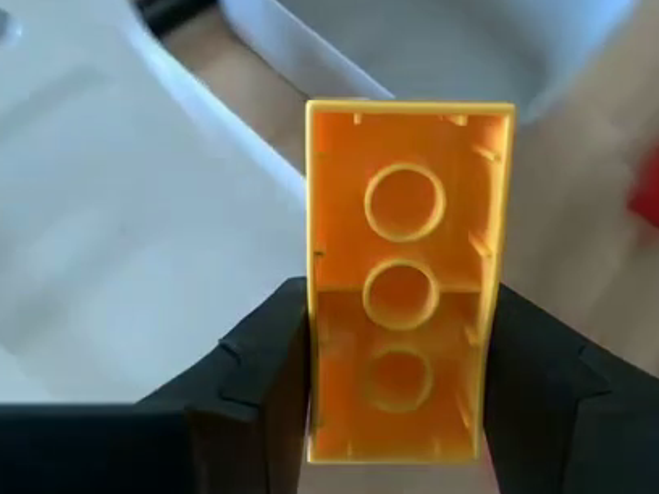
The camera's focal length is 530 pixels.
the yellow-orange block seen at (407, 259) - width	3.1 cm
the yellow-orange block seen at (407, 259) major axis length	6.1 cm
